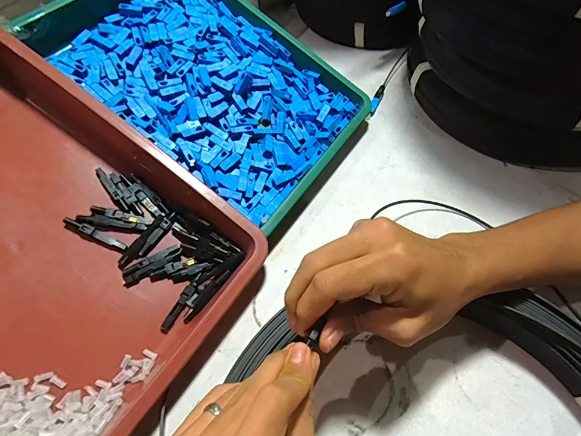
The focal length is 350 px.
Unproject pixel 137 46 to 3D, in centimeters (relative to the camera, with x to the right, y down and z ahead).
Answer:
(-16.6, -18.9, 40.6)

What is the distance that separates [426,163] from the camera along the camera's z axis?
0.404m

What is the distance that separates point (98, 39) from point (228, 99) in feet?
0.489

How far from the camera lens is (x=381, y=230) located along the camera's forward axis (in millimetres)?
209

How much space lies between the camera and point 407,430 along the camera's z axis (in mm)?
261

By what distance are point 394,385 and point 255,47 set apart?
1.305ft

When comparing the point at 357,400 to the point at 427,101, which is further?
the point at 427,101

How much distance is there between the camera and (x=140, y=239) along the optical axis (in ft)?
1.132

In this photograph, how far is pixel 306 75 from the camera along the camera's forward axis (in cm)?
44.0

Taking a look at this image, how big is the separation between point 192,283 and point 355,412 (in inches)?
7.13

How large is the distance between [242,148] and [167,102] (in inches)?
3.63

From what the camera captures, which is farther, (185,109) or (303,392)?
(185,109)

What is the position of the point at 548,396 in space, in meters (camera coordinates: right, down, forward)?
(0.200, 0.138, 0.256)

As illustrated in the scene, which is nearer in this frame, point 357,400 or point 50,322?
point 357,400

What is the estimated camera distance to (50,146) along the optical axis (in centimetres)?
36.2

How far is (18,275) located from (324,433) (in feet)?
0.935

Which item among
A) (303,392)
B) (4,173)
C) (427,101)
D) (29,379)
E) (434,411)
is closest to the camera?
(303,392)

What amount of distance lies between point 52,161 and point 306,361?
31.4 centimetres

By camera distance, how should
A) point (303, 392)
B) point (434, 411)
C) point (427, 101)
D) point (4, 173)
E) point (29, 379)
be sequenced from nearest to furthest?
point (303, 392)
point (434, 411)
point (29, 379)
point (4, 173)
point (427, 101)

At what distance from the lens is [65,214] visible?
339 millimetres

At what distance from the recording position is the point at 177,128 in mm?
381

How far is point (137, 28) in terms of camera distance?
0.413 metres

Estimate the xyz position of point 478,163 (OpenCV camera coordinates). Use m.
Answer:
(0.222, -0.064, 0.397)
